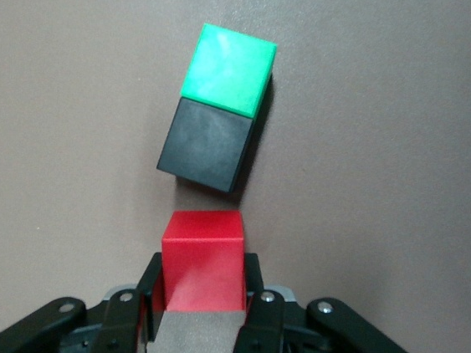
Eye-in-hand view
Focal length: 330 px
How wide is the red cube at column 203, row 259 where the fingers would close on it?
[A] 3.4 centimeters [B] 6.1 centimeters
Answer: [A]
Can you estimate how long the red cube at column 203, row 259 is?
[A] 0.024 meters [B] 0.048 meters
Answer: [B]
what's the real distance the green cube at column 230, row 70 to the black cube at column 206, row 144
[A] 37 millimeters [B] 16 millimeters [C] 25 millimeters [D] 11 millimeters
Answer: [A]
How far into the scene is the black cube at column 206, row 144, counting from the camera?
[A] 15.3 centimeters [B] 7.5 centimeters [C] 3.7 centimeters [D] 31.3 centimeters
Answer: [A]
